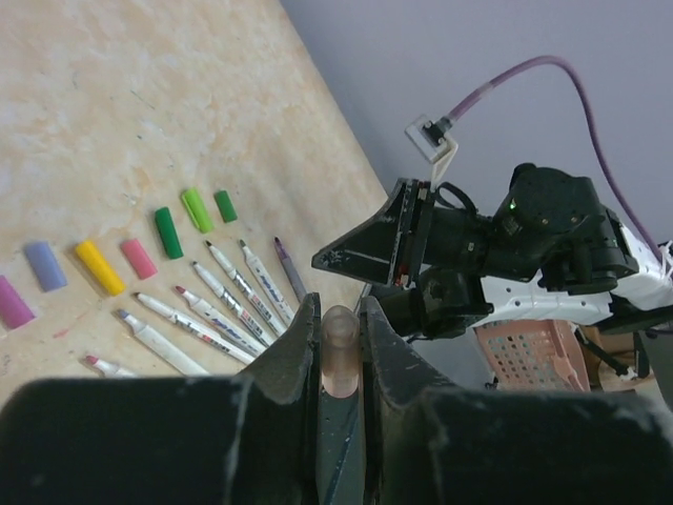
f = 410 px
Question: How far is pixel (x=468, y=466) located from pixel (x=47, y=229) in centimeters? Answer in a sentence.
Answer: That's roughly 31.0 centimetres.

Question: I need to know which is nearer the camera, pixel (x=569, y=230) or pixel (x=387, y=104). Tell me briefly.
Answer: pixel (x=569, y=230)

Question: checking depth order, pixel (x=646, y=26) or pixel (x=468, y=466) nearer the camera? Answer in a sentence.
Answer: Pixel (x=468, y=466) is closer.

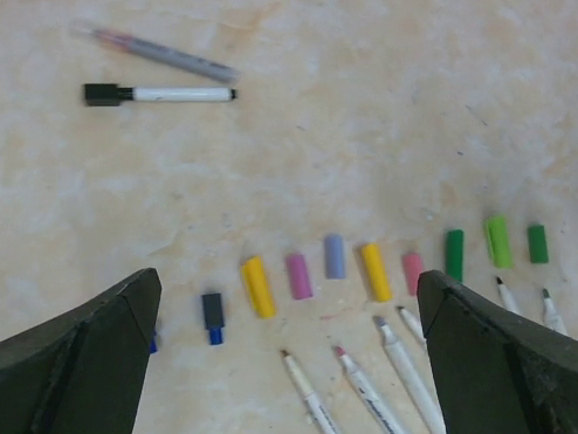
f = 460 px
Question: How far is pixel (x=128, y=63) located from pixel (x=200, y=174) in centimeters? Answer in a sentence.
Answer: That's roughly 9.7 centimetres.

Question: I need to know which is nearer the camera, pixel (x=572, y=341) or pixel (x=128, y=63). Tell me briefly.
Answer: pixel (x=572, y=341)

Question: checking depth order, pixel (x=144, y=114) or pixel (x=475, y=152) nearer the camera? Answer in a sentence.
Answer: Pixel (x=144, y=114) is closer.

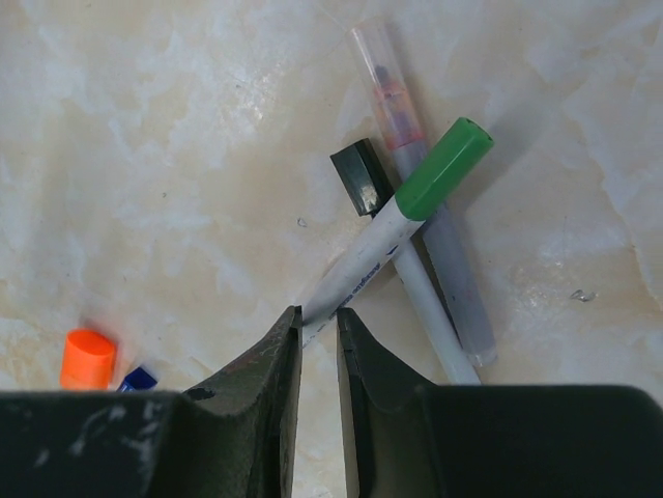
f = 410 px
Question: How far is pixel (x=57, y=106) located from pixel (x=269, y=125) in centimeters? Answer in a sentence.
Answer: That's roughly 10.3 centimetres.

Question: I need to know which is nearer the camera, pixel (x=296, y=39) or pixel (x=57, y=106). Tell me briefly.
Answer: pixel (x=296, y=39)

